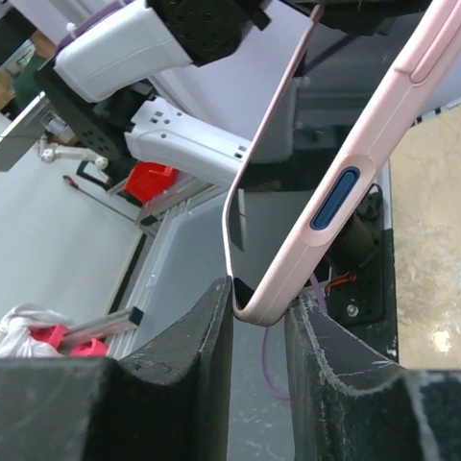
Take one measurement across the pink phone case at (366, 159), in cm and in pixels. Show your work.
Physical size ≈ 1.2 cm
Edges: (344, 144), (380, 168)
Size in pixels = sqrt((380 - 344)^2 + (168 - 144)^2) = 43 px
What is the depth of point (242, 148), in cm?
45.6
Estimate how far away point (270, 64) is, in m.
0.664
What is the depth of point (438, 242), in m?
0.472
